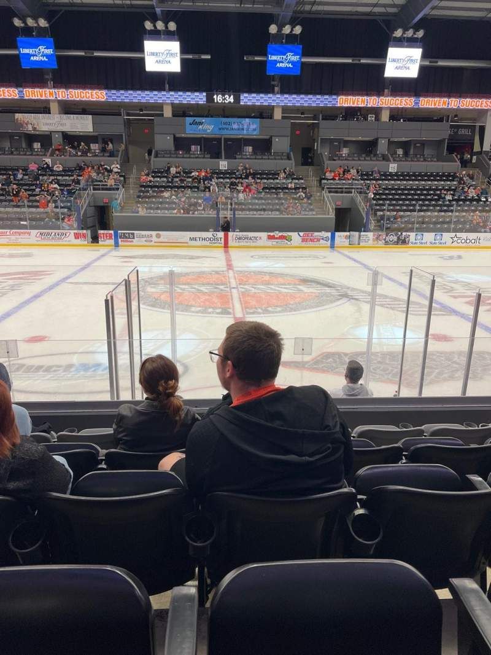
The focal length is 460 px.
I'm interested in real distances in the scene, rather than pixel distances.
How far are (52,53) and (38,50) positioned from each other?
712mm

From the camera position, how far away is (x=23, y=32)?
2873 cm

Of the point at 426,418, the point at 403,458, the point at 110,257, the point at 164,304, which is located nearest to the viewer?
the point at 403,458

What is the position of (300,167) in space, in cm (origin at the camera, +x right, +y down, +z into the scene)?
(380, -1106, 3166)

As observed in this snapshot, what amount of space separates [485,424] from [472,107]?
3189cm

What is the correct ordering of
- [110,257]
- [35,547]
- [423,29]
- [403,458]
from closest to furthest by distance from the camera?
[35,547] → [403,458] → [110,257] → [423,29]

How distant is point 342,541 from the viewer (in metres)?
1.60

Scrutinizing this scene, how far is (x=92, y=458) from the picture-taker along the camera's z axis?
7.21 feet

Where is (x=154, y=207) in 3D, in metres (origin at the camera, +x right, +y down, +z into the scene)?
(-4.15, -5.43, 20.83)

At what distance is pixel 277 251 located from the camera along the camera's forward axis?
19.2 meters

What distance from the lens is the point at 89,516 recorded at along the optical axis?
4.70 ft

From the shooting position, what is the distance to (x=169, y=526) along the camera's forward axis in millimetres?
1527

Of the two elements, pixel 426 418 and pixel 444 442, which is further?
pixel 426 418

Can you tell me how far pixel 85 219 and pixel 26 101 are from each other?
52.6 ft

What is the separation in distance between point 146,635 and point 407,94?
35.5 metres

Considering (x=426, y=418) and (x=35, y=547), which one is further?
(x=426, y=418)

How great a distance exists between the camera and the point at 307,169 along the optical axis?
31359mm

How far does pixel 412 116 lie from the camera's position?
33.1m

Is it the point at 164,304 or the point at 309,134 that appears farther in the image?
the point at 309,134

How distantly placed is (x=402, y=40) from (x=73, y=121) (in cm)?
2085

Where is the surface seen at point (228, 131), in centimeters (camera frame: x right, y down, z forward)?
(-109, -1261, 2944)

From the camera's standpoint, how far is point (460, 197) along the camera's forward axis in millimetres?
24750

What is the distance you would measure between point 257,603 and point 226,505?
0.39m
